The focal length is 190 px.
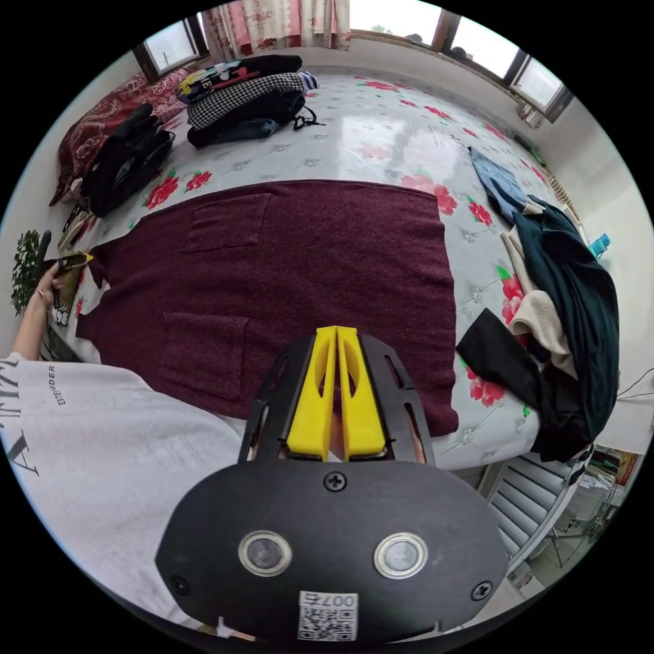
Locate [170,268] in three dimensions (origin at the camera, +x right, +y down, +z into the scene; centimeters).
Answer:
(-42.6, -17.8, 39.6)

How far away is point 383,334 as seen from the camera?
38.1cm

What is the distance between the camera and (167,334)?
1.226 feet

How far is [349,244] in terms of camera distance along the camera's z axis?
1.312 ft

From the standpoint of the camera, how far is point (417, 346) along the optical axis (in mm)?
383

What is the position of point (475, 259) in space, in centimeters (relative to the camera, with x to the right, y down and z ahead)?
(42.5, -21.2, 42.2)

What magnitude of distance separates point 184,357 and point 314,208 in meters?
0.469

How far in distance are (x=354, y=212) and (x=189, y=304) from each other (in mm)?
462

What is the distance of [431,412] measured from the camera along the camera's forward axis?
350mm

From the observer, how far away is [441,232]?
416 millimetres

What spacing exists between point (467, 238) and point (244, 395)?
715 mm

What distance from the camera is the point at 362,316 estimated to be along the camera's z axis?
1.261ft

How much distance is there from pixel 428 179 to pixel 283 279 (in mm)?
585

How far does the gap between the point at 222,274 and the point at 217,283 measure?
2.2cm

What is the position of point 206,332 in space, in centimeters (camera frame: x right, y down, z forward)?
(-26.8, -0.3, 37.2)

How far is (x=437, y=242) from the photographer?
41.4 centimetres

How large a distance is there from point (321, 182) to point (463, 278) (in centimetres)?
45.8

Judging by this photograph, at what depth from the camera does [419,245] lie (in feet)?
1.336
